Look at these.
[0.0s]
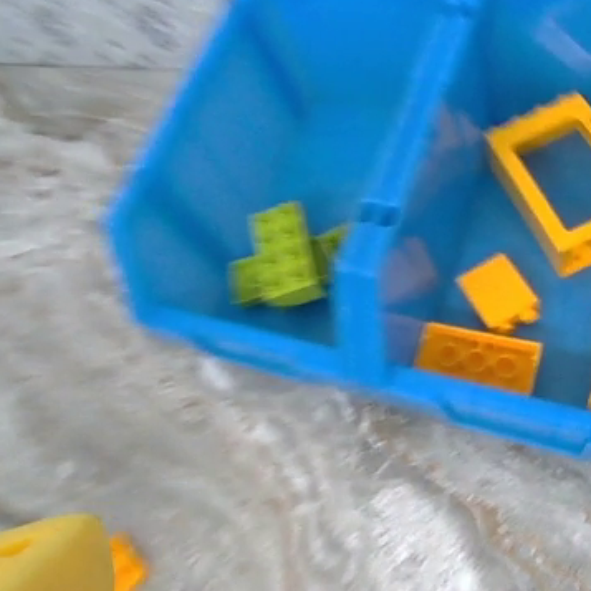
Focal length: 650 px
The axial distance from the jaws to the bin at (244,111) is 37.0 cm.
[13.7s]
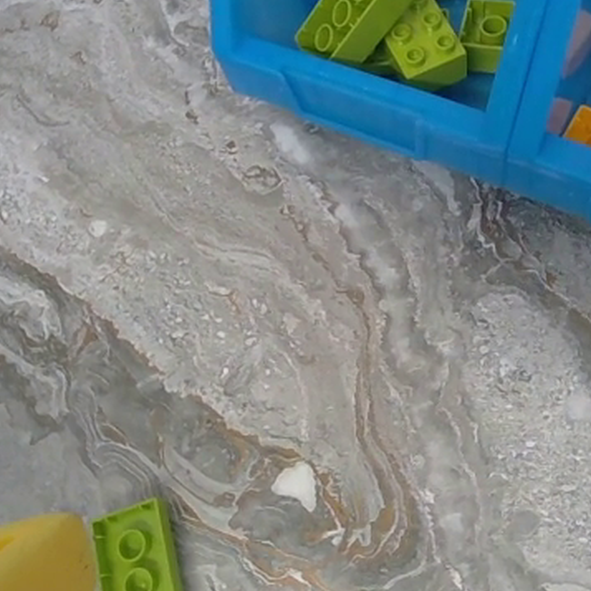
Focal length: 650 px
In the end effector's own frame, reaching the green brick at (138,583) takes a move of 9.5 cm to the left, 15.4 cm down and 12.4 cm forward.
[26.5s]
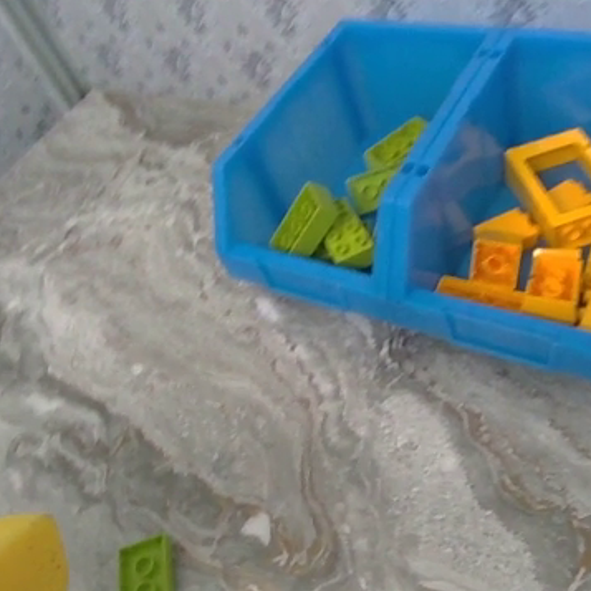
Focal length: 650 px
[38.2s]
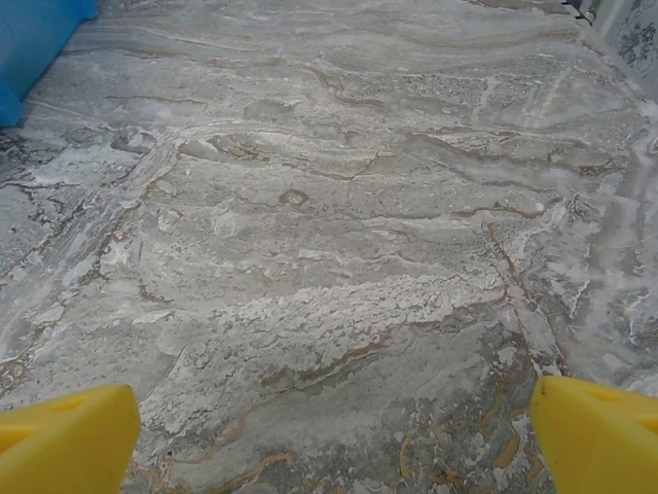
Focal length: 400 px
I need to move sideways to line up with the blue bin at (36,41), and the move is 19.4 cm to the left.
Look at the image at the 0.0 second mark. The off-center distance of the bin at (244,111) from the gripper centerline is 7.9 cm to the left.
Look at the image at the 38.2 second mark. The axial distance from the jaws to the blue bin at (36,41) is 22.7 cm.
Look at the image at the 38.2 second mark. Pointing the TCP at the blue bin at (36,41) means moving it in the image up.
